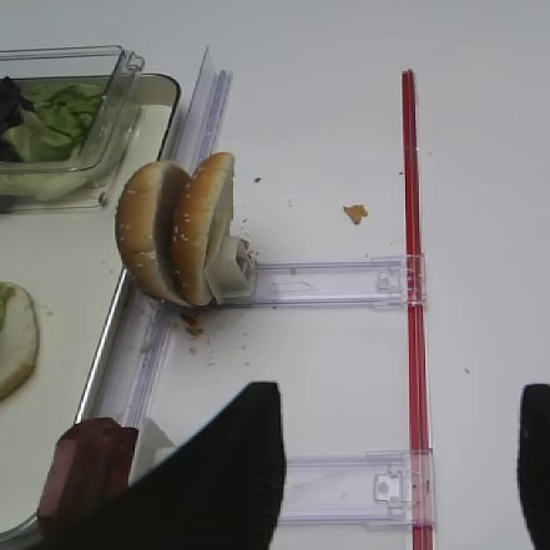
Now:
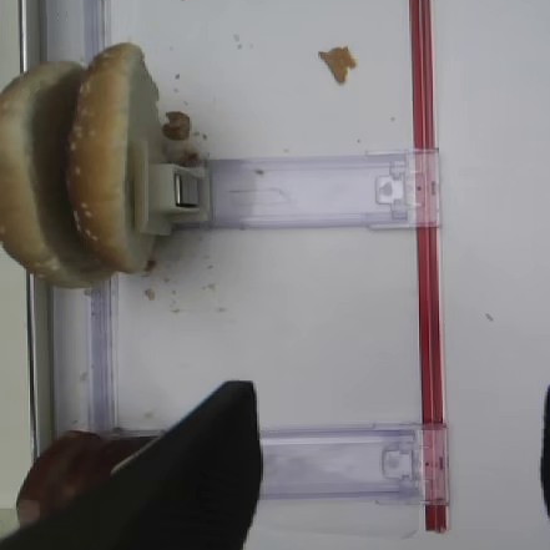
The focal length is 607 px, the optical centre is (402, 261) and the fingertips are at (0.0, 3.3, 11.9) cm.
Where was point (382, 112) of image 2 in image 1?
[384, 240]
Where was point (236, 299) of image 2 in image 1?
[261, 357]
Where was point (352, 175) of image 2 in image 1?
[360, 272]
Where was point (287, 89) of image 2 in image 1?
[319, 227]
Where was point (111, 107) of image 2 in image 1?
[210, 182]
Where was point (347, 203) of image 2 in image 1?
[355, 290]
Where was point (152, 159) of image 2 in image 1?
[225, 233]
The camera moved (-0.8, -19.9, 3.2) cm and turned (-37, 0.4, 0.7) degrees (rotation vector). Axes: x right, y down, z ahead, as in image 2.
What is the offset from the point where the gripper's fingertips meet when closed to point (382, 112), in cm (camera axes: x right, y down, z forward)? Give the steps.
Match in image 1: (384, 240)
Lens distortion: small
With the camera's turn undone = (384, 240) rotated by (37, -0.4, -0.7) degrees = (371, -230)
Shift in y = -230 - 112 = -342 px
Pixels from centre = -230 - 261 = -491 px
Depth = (focal length * move down - pixels from centre * move ahead) / shift = (607 * (-19.9) - (-491) * 3.2) / (-342) = (-12079.3 - (-1571.2)) / (-342) = -10508.1 / (-342) = 30.7 cm
Right of the camera = (x - centre x) * depth / focal length = (382 - 402) * 30.7 / 607 = -1.0 cm
Down from the camera = (y - centre y) * depth / focal length = (112 - 261) * 30.7 / 607 = -7.5 cm
From the fingertips = (right, down, depth) - fingertips = (-1.0, -7.5, 30.7) - (0.0, 3.3, 11.9) = (-1.0, -10.8, 18.8) cm
Would the fingertips close on that exact spot? no
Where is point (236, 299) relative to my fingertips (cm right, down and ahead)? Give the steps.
Match in image 1: (261, 357)
Lens distortion: small
With the camera's turn undone = (261, 357) rotated by (37, -0.4, -0.7) degrees = (238, -60)
Shift in y = -60 - 299 = -359 px
Pixels from centre = -60 - 261 = -321 px
Depth = (focal length * move down - pixels from centre * move ahead) / shift = (607 * (-19.9) - (-321) * 3.2) / (-359) = (-12079.3 - (-1027.2)) / (-359) = -11052.1 / (-359) = 30.8 cm
Right of the camera = (x - centre x) * depth / focal length = (236 - 402) * 30.8 / 607 = -8.4 cm
Down from the camera = (y - centre y) * depth / focal length = (299 - 261) * 30.8 / 607 = 1.9 cm
From the fingertips = (right, down, depth) - fingertips = (-8.4, 1.9, 30.8) - (0.0, 3.3, 11.9) = (-8.4, -1.4, 18.9) cm
Would the fingertips close on that exact spot? no
